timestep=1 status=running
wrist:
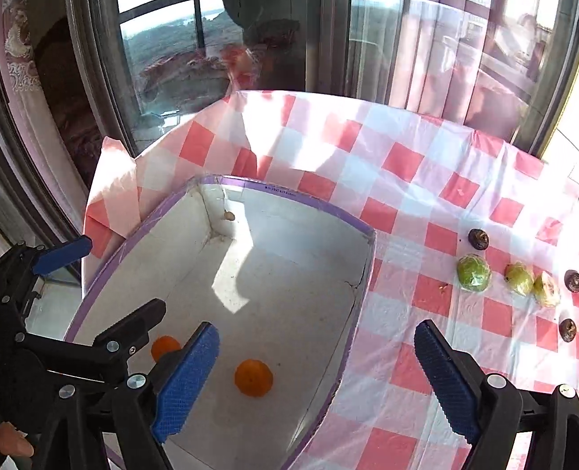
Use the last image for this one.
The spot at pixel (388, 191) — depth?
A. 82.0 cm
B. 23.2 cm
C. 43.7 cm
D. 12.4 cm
C. 43.7 cm
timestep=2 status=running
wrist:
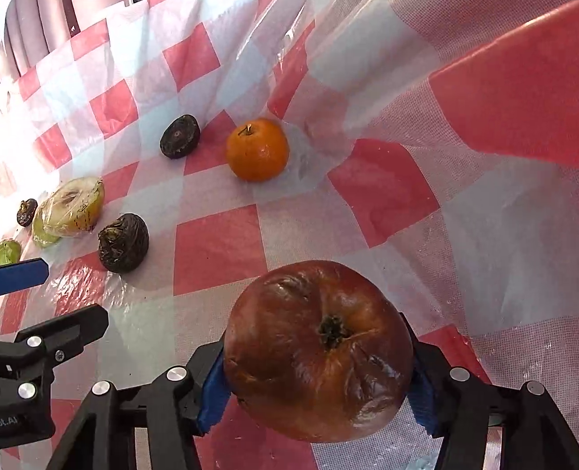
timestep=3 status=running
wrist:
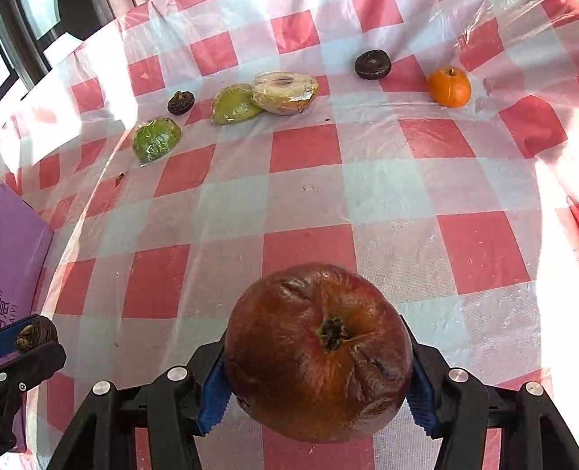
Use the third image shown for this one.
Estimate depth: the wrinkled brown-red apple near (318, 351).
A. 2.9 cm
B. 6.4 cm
B. 6.4 cm
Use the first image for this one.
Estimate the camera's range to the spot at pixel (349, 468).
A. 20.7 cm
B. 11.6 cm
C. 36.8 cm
A. 20.7 cm
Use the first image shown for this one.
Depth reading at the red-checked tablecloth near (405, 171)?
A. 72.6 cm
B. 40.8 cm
B. 40.8 cm
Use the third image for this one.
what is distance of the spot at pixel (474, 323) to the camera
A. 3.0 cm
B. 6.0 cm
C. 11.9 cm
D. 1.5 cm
C. 11.9 cm
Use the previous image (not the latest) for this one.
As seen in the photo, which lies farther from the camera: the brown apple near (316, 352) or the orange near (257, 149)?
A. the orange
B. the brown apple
A. the orange
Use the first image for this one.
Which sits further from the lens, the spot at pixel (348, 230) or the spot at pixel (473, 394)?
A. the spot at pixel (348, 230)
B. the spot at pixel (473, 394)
A. the spot at pixel (348, 230)
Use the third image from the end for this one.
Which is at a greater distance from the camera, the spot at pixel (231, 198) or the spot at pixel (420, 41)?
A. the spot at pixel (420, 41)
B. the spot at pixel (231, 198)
A. the spot at pixel (420, 41)
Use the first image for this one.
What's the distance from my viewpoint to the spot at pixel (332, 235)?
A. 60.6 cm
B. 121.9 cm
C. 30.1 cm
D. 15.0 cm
C. 30.1 cm
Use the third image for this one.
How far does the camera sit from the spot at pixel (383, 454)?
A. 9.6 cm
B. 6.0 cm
A. 9.6 cm
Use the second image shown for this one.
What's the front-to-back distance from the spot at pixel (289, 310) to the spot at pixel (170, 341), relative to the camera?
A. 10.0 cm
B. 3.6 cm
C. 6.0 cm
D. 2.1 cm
C. 6.0 cm
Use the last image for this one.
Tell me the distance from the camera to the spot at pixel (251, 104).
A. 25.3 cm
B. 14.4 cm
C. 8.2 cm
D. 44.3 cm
A. 25.3 cm
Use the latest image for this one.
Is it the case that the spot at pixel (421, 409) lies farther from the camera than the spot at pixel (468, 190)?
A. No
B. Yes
A. No
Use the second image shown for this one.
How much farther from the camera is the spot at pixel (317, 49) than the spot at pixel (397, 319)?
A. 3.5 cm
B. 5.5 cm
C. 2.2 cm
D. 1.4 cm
B. 5.5 cm
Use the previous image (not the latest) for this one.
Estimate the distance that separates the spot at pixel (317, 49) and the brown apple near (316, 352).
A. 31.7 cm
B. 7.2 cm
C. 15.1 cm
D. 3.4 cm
C. 15.1 cm
